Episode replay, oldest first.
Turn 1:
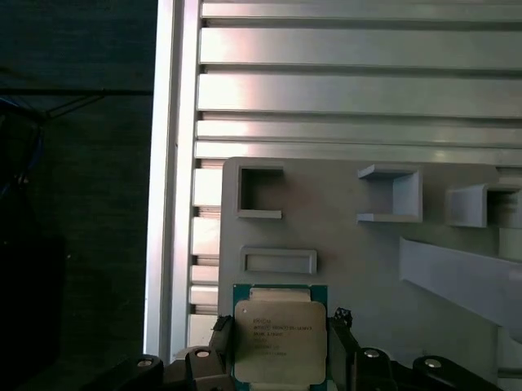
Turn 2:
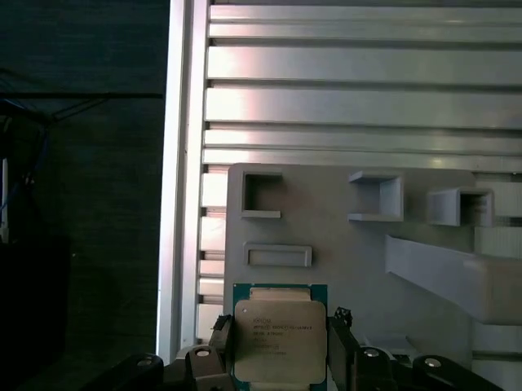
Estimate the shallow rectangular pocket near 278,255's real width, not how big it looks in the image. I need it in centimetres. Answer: Roughly 1.8 cm.
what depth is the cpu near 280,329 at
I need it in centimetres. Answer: Roughly 15.0 cm.
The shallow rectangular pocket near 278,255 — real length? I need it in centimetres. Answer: Roughly 5.8 cm.
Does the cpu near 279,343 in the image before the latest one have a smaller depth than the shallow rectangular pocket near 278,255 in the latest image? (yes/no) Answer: Yes.
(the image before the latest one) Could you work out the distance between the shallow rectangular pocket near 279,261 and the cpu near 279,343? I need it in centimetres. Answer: Roughly 9.6 cm.
